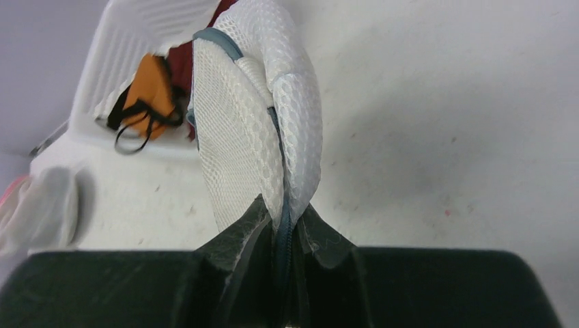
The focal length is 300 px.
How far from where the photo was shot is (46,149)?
2.500ft

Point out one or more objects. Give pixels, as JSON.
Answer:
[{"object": "round white mesh laundry bag", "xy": [239, 137]}]

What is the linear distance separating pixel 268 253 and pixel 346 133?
28.1 centimetres

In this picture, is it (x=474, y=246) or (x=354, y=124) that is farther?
(x=354, y=124)

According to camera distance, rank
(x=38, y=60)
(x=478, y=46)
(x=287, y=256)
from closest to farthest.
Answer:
1. (x=287, y=256)
2. (x=478, y=46)
3. (x=38, y=60)

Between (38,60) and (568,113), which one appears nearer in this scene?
(568,113)

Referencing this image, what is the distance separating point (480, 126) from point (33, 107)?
90.7 cm

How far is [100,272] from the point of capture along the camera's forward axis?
0.105 feet

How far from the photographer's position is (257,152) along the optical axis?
10.2 centimetres

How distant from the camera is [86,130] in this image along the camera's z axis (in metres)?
0.473

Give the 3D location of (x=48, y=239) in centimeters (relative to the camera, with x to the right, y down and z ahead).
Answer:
(-45.4, 14.5, 55.7)

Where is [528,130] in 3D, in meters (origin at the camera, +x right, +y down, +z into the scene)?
(0.226, -0.031, 0.273)

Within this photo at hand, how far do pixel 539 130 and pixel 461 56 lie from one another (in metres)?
0.107

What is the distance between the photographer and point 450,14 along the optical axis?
0.332 metres

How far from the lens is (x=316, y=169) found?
0.334 ft

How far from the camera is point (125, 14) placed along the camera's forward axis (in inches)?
20.46

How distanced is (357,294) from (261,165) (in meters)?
0.071

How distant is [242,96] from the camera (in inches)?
4.35
